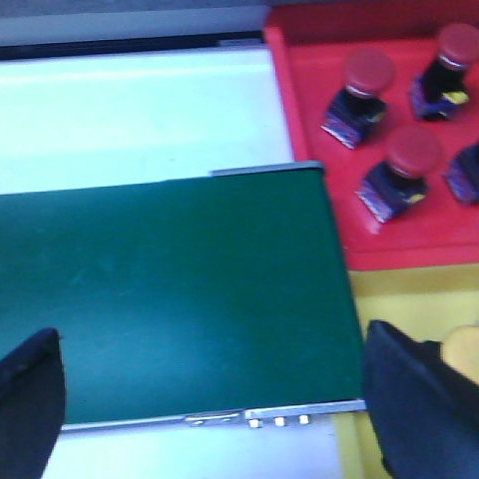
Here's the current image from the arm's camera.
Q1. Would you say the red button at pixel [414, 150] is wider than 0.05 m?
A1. No.

